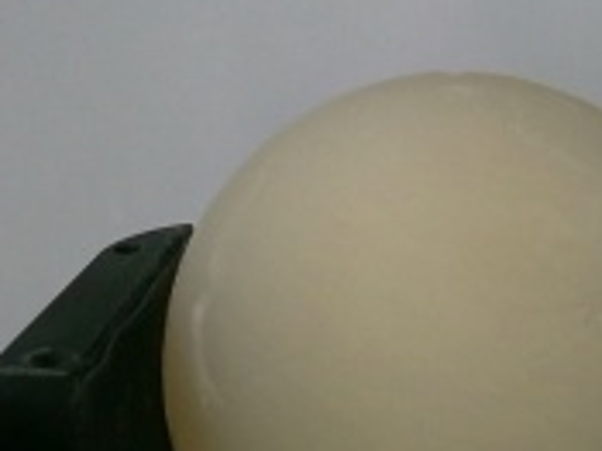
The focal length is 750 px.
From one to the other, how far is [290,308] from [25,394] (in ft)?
0.08

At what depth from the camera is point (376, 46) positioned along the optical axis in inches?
6.73

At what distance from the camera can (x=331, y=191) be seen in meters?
0.07

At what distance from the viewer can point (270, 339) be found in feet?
0.24

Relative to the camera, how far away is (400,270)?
0.228 feet

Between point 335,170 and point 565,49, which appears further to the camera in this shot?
point 565,49

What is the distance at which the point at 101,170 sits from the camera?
0.570 feet

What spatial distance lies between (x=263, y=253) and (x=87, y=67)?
12.2 centimetres

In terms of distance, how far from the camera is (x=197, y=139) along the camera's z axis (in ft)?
0.56

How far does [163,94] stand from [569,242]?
126 mm

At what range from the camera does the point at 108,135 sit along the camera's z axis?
17.6 cm

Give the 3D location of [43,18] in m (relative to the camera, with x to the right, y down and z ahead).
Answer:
(-0.062, -0.050, 0.186)

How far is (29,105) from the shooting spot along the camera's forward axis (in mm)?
181

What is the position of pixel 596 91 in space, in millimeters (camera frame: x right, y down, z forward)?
(66, -30, 160)

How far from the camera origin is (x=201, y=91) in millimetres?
175

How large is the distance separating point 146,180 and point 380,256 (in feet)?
0.36

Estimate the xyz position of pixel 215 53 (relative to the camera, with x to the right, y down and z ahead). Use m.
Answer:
(-0.020, -0.040, 0.177)

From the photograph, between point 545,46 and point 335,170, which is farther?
point 545,46

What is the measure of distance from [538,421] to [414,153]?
28mm
